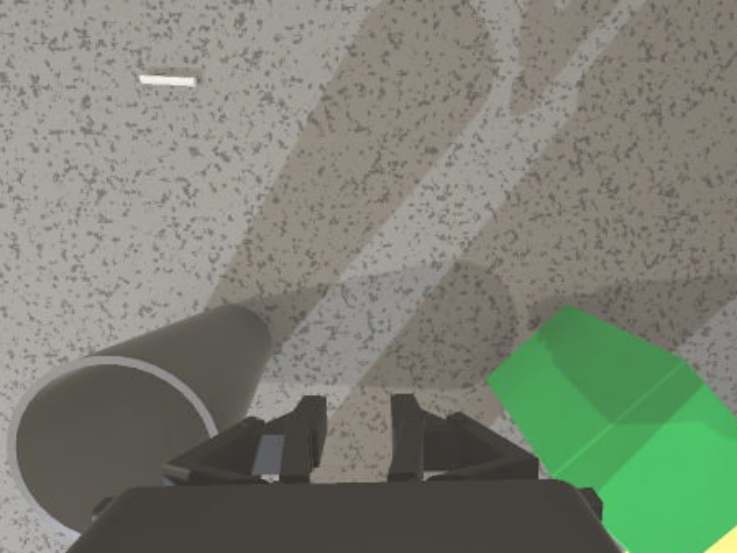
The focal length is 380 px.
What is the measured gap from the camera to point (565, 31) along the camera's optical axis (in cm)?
20.9

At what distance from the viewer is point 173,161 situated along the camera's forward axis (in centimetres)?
22.3

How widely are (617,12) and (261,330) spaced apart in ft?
0.91

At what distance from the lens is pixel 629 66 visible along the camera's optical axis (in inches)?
8.35

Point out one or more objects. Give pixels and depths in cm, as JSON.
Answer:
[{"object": "box", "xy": [636, 437], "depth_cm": 15.3}, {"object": "cup", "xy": [132, 411], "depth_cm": 18.6}]

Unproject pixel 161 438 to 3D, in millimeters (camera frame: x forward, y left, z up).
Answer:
(187, 99, -78)

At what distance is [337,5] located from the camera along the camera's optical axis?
0.21 meters

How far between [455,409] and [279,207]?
0.17 meters

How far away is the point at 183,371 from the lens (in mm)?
135

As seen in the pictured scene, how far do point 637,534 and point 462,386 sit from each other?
109 mm

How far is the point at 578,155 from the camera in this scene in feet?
0.73

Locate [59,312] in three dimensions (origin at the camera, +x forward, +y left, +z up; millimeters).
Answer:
(240, 190, -22)

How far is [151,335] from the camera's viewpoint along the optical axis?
0.16m

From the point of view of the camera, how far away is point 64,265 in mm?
235

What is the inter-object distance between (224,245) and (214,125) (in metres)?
0.07
